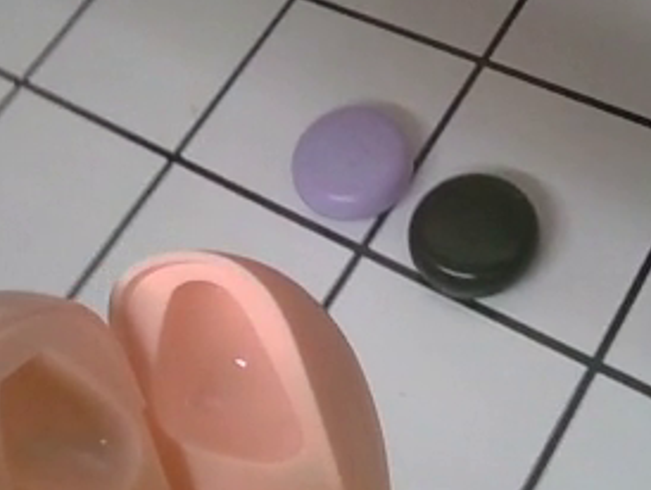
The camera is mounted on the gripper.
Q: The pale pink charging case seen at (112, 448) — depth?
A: 8.7 cm.
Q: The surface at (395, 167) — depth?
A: 36.7 cm.
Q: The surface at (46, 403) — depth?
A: 8.3 cm.
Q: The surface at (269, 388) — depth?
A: 8.6 cm.
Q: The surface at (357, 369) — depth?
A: 9.0 cm.
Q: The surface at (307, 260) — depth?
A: 37.9 cm.
